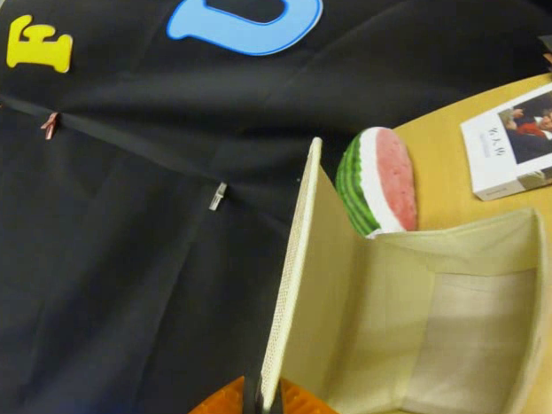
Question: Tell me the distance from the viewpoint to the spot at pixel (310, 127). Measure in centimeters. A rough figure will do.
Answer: roughly 84 cm

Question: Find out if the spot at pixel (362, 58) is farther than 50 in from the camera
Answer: no

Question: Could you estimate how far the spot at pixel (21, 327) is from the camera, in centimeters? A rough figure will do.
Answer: roughly 54 cm

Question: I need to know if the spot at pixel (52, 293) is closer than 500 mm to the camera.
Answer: no

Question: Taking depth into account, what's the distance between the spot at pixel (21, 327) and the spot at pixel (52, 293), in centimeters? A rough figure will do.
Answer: roughly 17 cm

